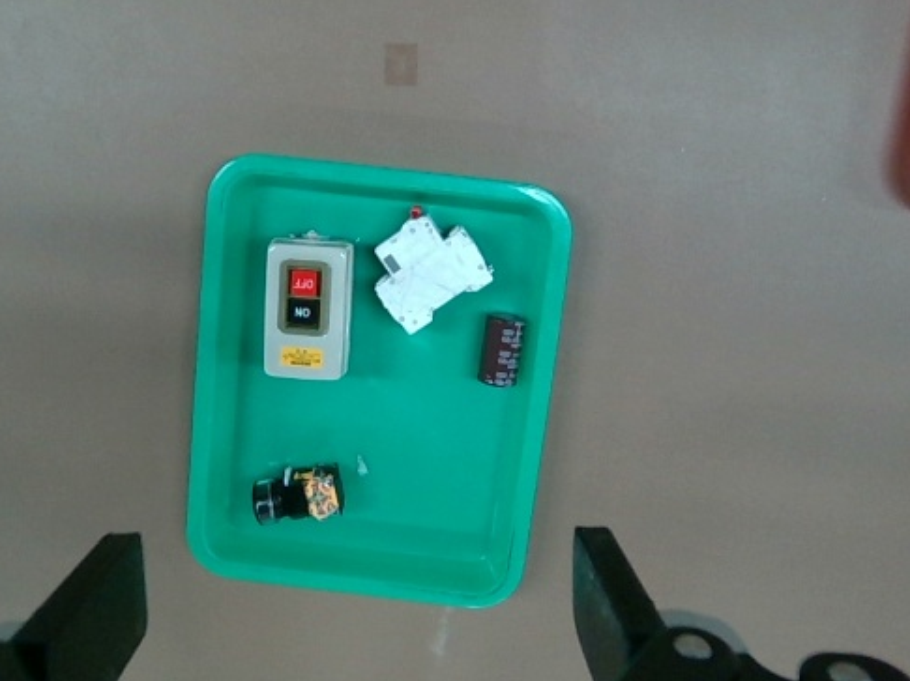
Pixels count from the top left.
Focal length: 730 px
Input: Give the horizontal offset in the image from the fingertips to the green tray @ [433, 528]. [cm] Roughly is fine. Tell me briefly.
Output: 3 cm right, approximately.
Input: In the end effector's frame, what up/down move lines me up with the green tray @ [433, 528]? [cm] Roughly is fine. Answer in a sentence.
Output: You'd move 18 cm down.
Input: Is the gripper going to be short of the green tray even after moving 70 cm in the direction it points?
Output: Nope
